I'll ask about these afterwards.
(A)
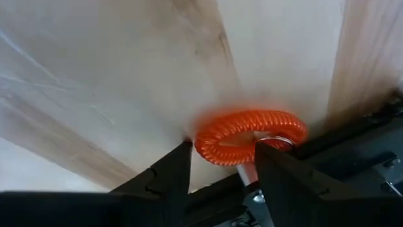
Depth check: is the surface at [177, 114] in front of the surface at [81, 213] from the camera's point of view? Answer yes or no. No.
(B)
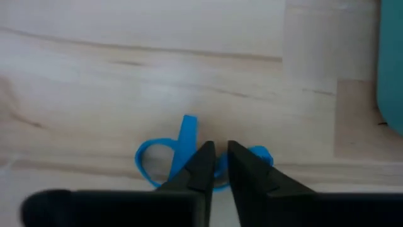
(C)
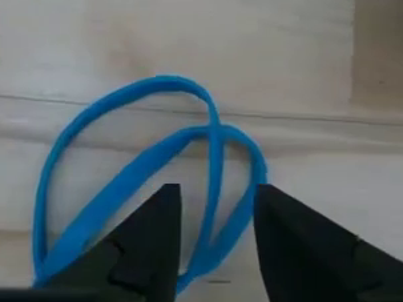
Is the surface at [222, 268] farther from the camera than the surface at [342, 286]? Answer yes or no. Yes.
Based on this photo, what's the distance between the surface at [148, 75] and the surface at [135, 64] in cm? They're about 0.5 centimetres apart.
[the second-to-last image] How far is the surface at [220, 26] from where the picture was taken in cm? About 10.2 centimetres from the camera.
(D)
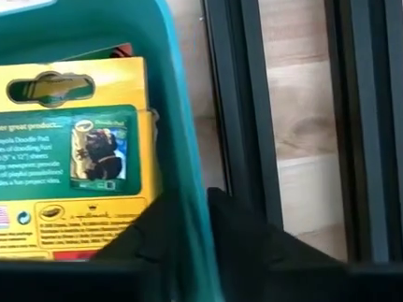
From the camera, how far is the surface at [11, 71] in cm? 9.6 centimetres, roughly.
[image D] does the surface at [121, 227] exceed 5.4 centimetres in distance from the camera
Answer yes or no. Yes.
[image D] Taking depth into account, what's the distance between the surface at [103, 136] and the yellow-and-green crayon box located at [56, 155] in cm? I'd say 1.8 centimetres.
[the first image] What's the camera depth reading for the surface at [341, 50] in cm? The depth is 8.6 centimetres.
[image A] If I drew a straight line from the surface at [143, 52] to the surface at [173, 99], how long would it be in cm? About 2.2 centimetres apart.
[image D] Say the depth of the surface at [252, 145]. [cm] It's roughly 14.2 centimetres from the lens.
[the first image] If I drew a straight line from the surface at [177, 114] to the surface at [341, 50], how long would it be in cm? 7.2 centimetres
